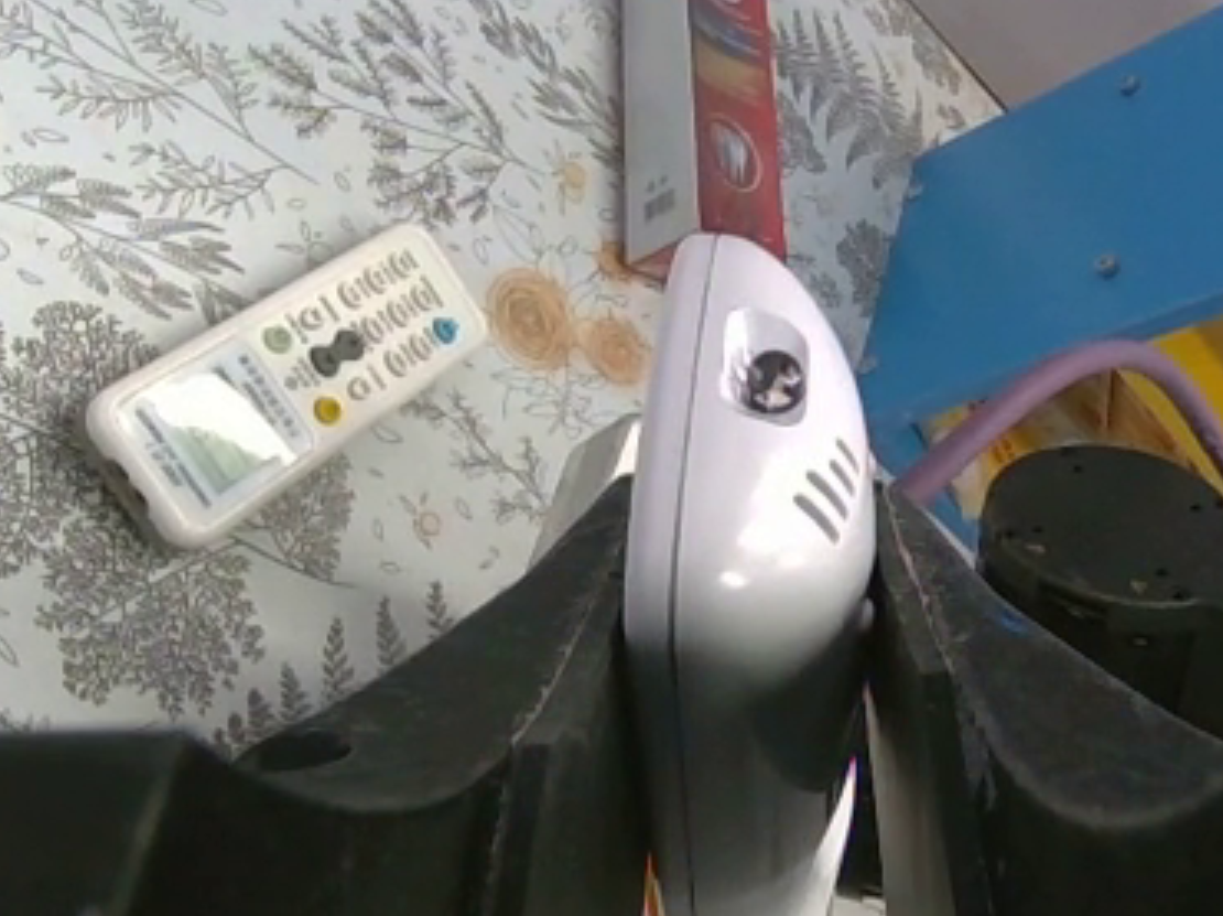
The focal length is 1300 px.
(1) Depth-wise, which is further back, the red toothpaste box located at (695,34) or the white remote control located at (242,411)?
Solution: The red toothpaste box.
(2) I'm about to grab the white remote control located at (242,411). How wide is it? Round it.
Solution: 5 cm.
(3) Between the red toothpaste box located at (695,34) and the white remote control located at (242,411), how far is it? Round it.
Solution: 26 cm.
